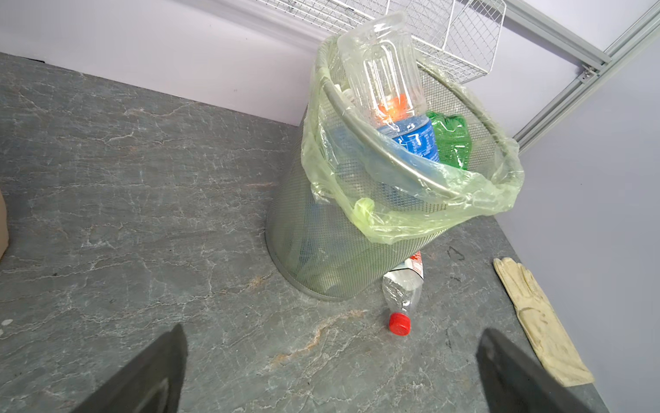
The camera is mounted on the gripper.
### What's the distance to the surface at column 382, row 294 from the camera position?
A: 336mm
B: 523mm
B

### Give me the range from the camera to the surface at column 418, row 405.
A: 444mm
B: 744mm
A

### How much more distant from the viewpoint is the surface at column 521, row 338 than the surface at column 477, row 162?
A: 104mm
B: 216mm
B

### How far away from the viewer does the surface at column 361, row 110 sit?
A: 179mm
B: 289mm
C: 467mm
B

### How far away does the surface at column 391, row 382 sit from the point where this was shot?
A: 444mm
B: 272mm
A

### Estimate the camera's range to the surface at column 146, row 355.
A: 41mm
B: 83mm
B

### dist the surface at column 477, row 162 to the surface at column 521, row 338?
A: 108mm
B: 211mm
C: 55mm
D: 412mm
D

